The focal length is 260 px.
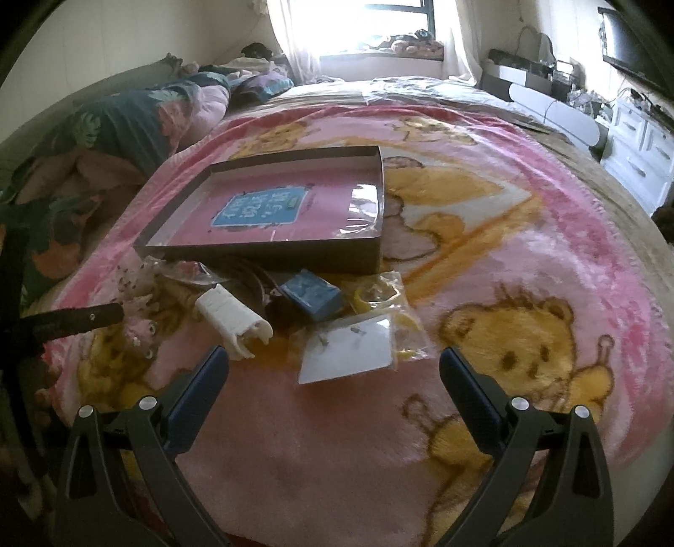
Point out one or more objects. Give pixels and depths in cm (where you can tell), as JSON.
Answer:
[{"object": "pink bear-print blanket", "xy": [525, 261], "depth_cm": 21.5}, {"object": "blue box", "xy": [316, 294], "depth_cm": 18.7}, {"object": "clear bag", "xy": [349, 351]}, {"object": "shallow dark tray", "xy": [268, 252], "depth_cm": 22.2}]

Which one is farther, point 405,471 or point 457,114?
point 457,114

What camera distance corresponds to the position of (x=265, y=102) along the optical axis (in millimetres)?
1069

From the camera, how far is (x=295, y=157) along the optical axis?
37.9cm

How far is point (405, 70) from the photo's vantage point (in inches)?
78.75

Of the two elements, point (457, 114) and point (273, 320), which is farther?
point (457, 114)

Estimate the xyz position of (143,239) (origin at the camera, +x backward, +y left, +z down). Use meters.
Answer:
(-0.273, 0.254, -0.050)

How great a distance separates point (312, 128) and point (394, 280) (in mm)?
517

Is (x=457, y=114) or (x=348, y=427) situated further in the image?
(x=457, y=114)

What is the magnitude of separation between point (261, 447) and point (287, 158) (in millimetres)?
389

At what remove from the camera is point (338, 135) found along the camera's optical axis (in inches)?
19.79

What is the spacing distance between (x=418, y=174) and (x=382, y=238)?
0.158m

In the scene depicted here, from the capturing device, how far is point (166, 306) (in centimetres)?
22.6

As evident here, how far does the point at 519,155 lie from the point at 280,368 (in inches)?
22.41

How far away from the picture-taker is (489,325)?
0.570 feet

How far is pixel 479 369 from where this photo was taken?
153 millimetres

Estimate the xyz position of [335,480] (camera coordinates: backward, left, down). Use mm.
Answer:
(-122, 0, 125)

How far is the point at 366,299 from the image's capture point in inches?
7.58
